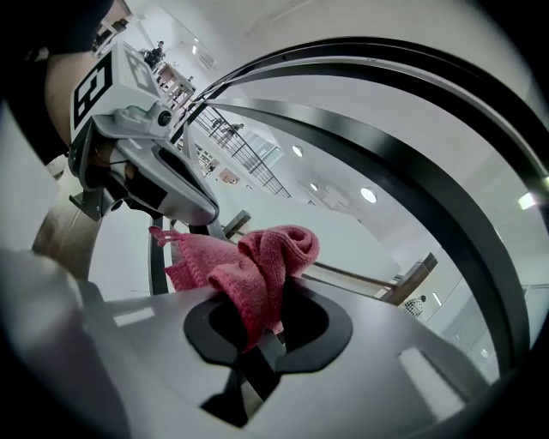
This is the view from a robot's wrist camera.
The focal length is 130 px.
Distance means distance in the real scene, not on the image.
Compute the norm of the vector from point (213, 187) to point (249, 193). That's roughly 4.1 feet.
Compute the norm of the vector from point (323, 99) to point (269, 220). That's roughly 12.3 feet.
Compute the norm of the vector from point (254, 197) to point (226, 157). That's roughly 11.3 feet.
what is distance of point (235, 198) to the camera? That's 7.6 feet.
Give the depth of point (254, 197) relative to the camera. About 6.9 feet from the camera.
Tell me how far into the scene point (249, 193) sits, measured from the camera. Around 7.3 feet.
